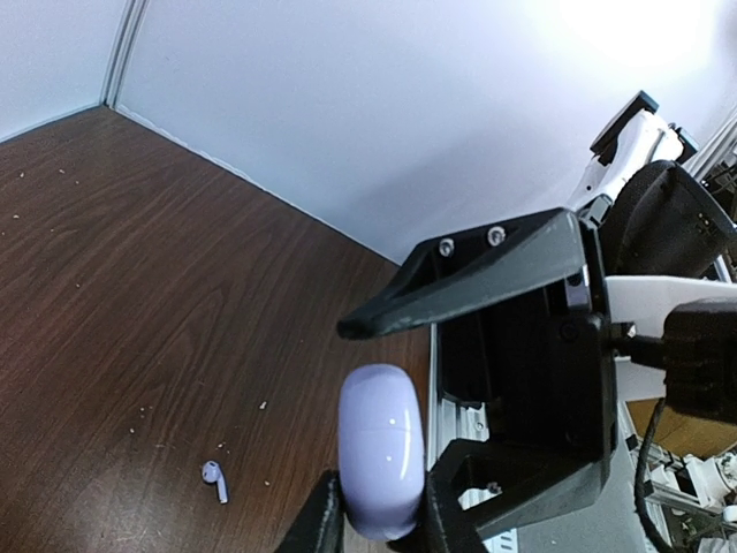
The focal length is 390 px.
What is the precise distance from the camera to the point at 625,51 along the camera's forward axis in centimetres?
46.2

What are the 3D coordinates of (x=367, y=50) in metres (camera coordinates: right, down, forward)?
(-0.018, -0.370, 0.528)

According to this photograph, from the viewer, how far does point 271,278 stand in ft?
1.542

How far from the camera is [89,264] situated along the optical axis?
32.9cm

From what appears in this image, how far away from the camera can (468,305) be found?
95mm

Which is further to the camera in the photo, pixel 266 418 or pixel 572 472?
pixel 266 418

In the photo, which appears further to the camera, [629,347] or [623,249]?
[623,249]

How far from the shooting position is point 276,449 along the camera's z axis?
315mm

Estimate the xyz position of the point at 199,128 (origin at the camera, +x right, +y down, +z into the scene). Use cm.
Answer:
(-32.9, -29.2, 62.0)

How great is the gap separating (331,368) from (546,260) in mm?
343

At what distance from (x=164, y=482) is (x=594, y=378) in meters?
0.291

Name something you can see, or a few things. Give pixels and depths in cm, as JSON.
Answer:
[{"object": "charging case", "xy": [380, 449], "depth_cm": 8.0}]

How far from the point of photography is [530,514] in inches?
4.11

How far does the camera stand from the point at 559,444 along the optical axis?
0.130 metres

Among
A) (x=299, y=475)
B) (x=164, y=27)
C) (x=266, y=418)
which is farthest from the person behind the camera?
(x=164, y=27)

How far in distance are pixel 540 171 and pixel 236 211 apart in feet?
1.622

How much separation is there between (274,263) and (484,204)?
1.219 feet

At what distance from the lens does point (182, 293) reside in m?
0.378
